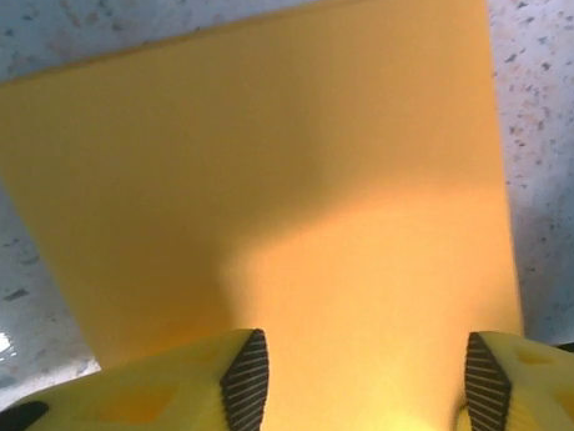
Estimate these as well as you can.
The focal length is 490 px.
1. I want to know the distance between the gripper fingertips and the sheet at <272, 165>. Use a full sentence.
The gap between the jaw tips and the sheet at <272, 165> is about 4.1 cm.
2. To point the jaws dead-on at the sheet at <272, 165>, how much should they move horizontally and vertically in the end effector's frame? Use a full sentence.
The sideways and vertical offset from the gripper's axis to the sheet at <272, 165> is 1.9 cm to the left and 2.9 cm up.
